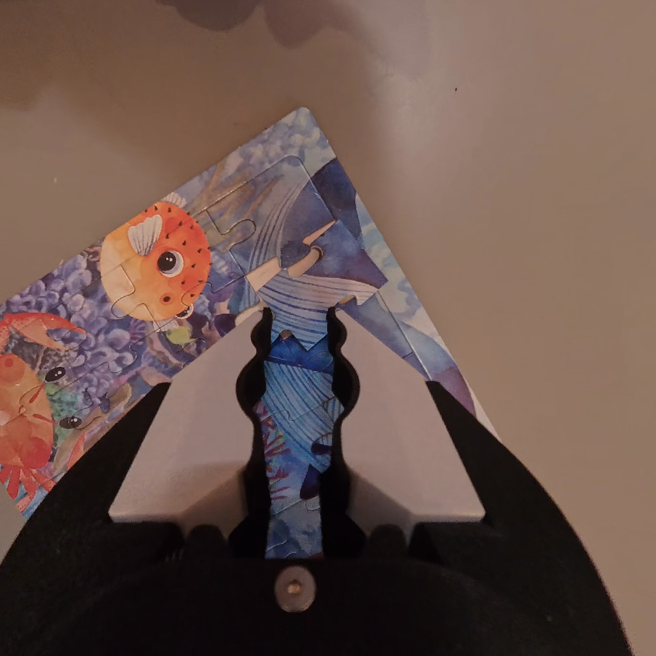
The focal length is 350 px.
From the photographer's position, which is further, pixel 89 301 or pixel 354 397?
pixel 89 301

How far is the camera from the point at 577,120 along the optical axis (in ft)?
0.531

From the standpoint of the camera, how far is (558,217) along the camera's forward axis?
0.162 meters

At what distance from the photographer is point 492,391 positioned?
6.41 inches

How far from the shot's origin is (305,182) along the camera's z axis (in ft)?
0.525

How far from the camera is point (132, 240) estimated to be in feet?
0.518

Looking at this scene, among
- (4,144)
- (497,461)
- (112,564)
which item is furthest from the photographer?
(4,144)

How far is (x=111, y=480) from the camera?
0.207ft

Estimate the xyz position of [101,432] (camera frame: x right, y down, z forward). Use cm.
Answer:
(-11.0, 5.1, 15.9)

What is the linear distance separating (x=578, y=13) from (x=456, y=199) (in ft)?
0.285

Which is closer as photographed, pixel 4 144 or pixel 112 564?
pixel 112 564

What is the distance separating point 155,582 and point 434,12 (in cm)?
21.4

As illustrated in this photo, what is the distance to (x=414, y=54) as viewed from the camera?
0.160 m

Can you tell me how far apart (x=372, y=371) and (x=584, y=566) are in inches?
2.21

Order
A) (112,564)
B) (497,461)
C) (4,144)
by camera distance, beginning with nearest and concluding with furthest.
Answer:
1. (112,564)
2. (497,461)
3. (4,144)

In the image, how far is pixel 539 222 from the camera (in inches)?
6.39

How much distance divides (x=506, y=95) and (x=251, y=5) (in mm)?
116

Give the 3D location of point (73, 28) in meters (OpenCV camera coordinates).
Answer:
(-0.115, -0.134, 0.156)

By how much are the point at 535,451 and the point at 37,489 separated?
236mm

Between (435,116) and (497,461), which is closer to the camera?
(497,461)

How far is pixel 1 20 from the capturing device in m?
0.155

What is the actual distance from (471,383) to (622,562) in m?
0.105

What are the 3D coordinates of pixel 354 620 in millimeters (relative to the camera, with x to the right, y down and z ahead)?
(3, 39, 45)
